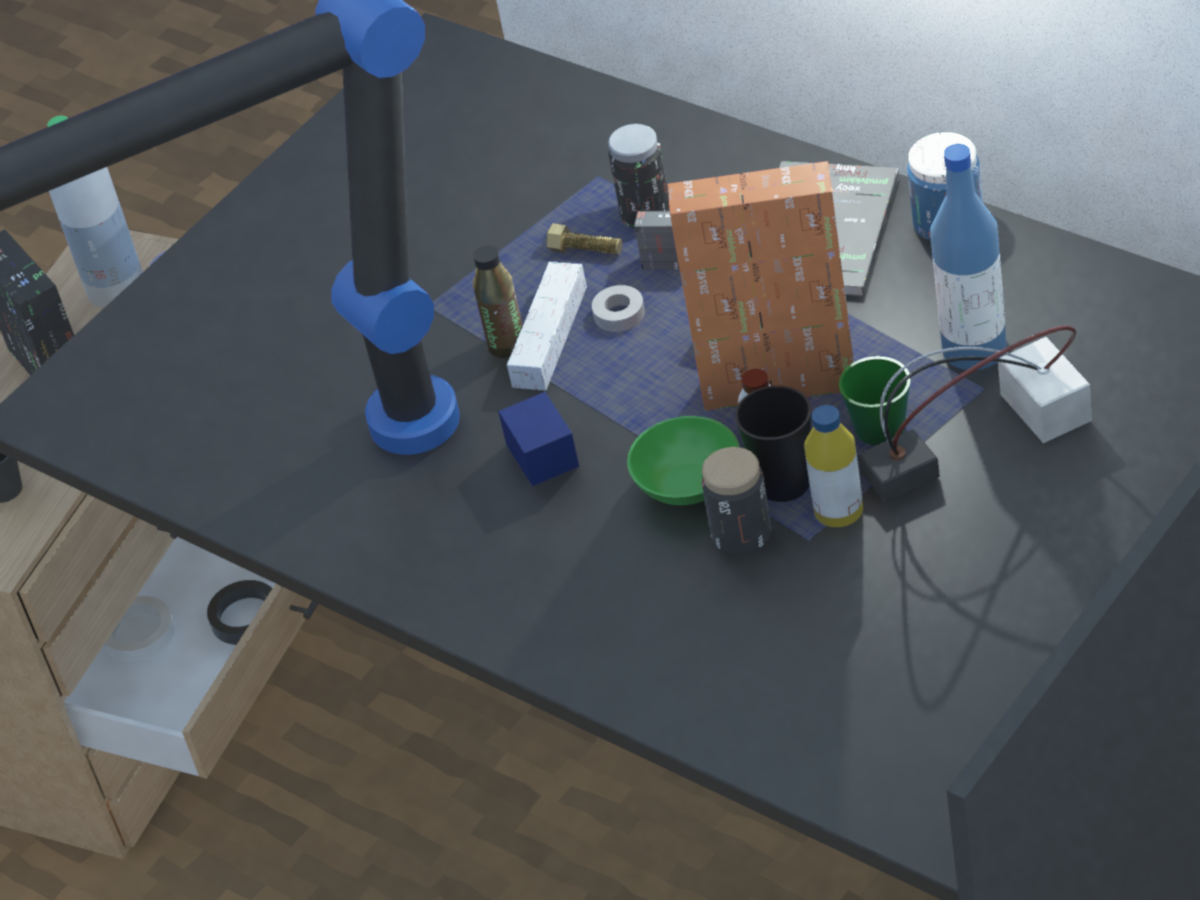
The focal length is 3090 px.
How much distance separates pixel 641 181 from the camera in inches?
149.85

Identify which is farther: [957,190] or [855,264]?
[855,264]

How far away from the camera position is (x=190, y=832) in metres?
4.51

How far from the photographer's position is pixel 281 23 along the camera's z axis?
5.87m

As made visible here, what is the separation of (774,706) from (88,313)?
1562 mm

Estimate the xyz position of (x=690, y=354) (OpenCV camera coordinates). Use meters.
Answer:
(0.108, -0.114, 3.697)

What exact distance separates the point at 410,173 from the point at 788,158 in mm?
495

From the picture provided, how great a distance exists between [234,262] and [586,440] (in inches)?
23.61

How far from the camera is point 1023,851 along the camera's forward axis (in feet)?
10.24

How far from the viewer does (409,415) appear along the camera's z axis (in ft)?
11.91

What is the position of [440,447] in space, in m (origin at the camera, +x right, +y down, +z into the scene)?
(-0.188, -0.003, 3.650)

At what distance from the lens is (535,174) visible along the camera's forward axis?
3.98 meters

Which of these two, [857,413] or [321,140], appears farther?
[321,140]

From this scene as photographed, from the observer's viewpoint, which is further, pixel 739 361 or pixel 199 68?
pixel 739 361

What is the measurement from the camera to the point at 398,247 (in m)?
3.47

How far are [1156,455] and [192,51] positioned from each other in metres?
2.87

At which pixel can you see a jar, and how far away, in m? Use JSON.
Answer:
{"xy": [735, 500], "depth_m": 3.390}

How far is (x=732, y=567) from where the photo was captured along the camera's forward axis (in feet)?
11.30
